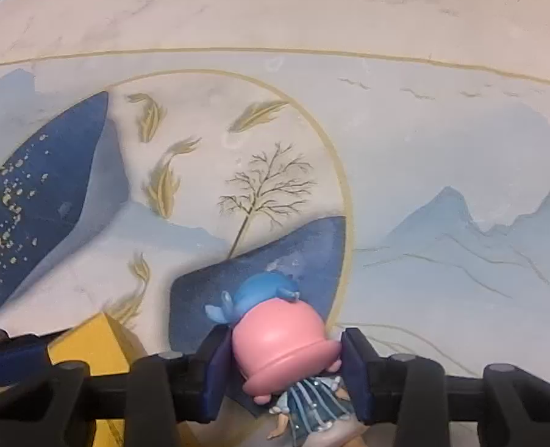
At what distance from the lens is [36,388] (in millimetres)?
81

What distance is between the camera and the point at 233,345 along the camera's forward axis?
0.140 metres

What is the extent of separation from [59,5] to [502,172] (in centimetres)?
45.0

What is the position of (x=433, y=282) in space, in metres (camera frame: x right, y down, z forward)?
(0.066, 0.024, 0.180)

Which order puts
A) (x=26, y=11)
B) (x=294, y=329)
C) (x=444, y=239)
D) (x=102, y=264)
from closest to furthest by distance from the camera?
1. (x=294, y=329)
2. (x=444, y=239)
3. (x=102, y=264)
4. (x=26, y=11)

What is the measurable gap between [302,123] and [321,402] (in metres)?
0.155

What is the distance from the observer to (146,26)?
332mm

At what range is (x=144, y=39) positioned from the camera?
12.68 inches

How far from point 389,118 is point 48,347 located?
0.645 ft

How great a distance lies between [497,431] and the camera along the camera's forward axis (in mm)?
69

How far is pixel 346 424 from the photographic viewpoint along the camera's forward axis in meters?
0.123

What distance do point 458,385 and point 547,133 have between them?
0.179 meters

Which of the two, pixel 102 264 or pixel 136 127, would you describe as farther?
pixel 136 127

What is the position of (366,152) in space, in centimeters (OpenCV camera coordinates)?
(4.5, -3.5, 22.2)

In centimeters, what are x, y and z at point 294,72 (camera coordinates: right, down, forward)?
(1.1, -9.1, 26.4)

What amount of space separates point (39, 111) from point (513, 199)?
0.319 metres

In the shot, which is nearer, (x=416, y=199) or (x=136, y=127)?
(x=416, y=199)

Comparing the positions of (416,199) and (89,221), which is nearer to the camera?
(416,199)

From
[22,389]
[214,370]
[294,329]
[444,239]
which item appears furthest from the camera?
[444,239]

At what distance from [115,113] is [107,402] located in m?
0.230

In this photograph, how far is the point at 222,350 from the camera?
12.8cm

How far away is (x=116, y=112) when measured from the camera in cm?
28.0

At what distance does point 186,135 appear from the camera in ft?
0.831
